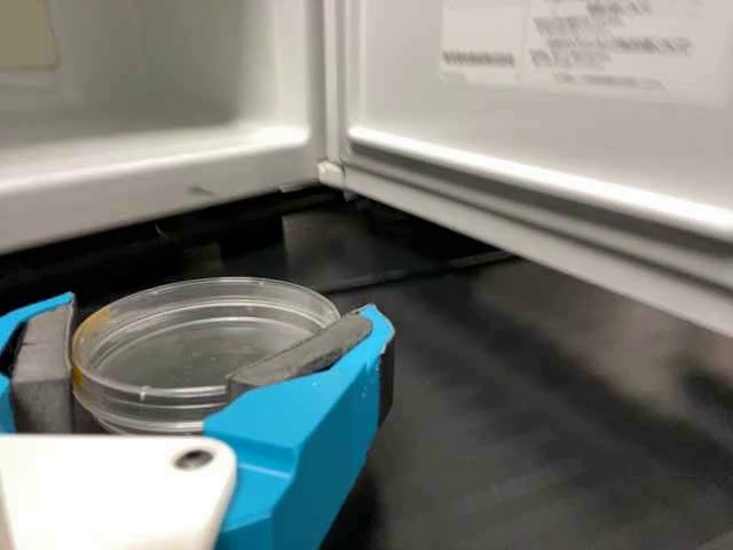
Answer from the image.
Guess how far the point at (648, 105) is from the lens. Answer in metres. 0.211 metres
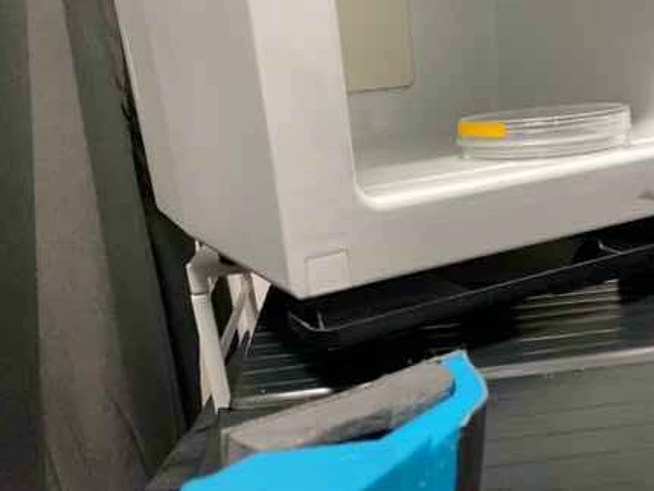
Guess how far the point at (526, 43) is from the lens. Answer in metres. 0.589 metres
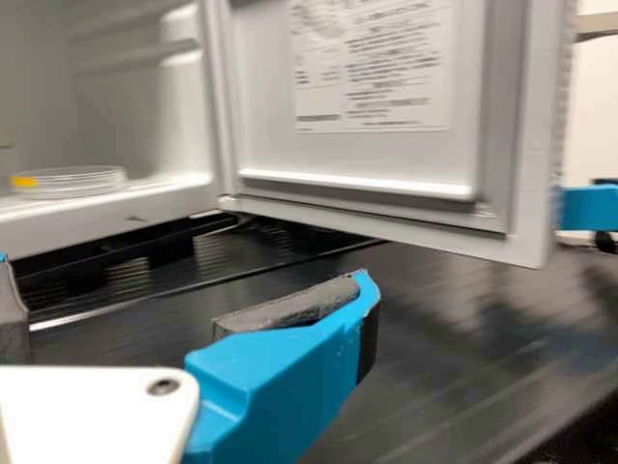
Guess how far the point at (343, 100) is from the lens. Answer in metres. 0.351 metres
